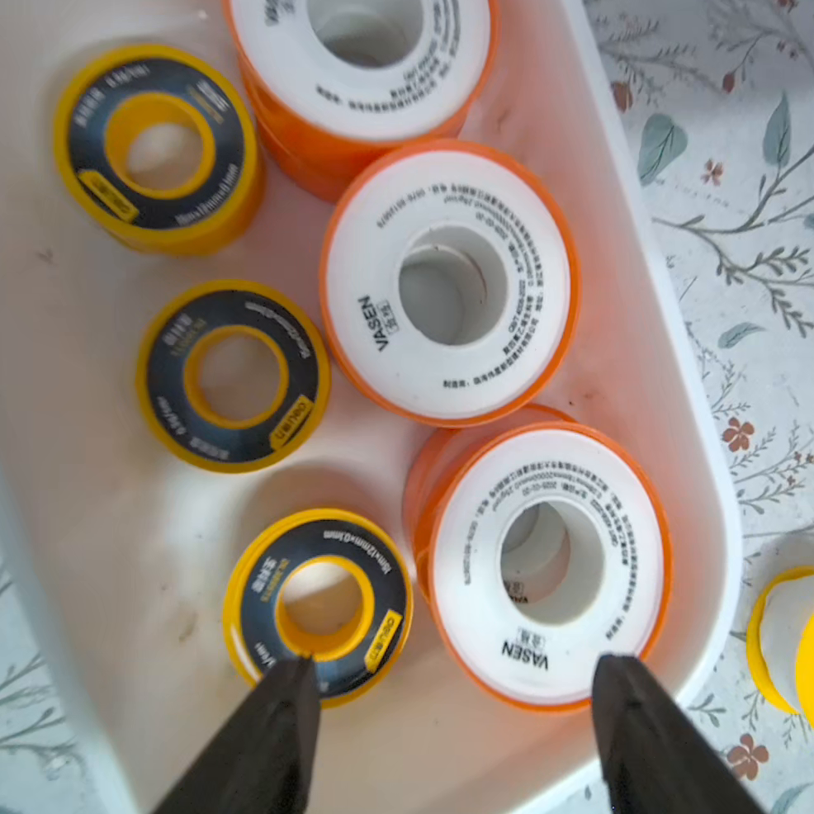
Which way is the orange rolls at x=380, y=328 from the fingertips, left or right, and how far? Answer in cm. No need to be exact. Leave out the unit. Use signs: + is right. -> -2
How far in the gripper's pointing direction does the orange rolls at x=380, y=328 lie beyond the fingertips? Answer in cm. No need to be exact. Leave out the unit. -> 7
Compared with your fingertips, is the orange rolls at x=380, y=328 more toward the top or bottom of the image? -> top
